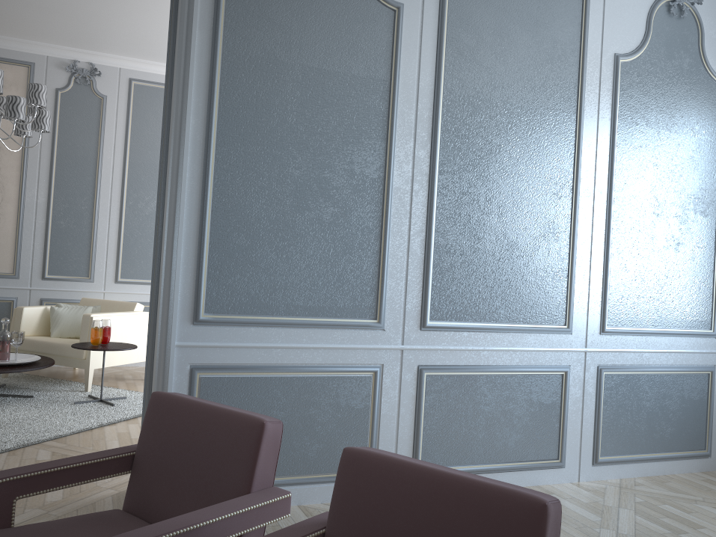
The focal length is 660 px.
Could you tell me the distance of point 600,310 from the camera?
3.37 meters

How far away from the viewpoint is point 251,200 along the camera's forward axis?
105 inches

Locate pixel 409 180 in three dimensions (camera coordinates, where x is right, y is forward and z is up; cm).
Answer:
(23, 295, 39)

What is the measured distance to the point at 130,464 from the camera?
1.80 metres

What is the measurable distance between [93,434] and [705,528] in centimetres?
304

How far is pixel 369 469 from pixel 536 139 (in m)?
2.30

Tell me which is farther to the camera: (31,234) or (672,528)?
(31,234)

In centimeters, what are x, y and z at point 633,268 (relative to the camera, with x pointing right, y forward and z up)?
(143, 345, 0)

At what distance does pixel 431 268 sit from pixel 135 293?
12.5 feet

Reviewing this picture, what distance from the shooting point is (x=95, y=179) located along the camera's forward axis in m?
5.83

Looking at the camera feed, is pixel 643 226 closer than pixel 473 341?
No

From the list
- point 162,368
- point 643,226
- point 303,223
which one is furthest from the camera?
point 643,226

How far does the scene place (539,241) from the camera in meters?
3.22

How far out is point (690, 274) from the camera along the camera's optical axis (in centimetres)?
360

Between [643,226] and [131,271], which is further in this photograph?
[131,271]

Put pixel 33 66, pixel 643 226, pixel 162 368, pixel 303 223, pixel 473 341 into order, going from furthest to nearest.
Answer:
pixel 33 66, pixel 643 226, pixel 473 341, pixel 303 223, pixel 162 368

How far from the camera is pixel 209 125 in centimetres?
260

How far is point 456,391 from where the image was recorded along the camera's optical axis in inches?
120

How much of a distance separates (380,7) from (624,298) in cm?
190

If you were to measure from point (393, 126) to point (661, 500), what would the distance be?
7.04ft

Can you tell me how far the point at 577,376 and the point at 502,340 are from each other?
0.49 meters

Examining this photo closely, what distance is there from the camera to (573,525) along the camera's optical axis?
2744 mm

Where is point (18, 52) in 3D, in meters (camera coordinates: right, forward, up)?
(-2.87, 5.58, 1.82)
